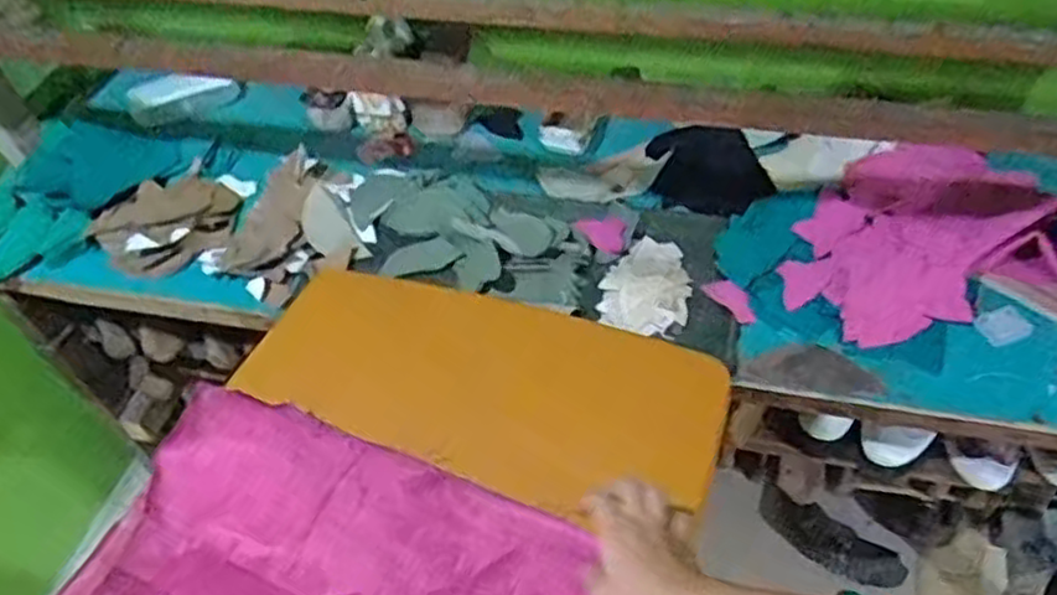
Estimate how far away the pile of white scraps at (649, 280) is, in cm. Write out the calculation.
Edges: (645, 235), (645, 336)
True size ≈ 12.1 cm
Size in pixels = 336 − 235 = 101 px
Focal length ≈ 830 px
Distance = focal length × true size / size in pixels = 830 × 12.1 / 101 = 99.4 cm
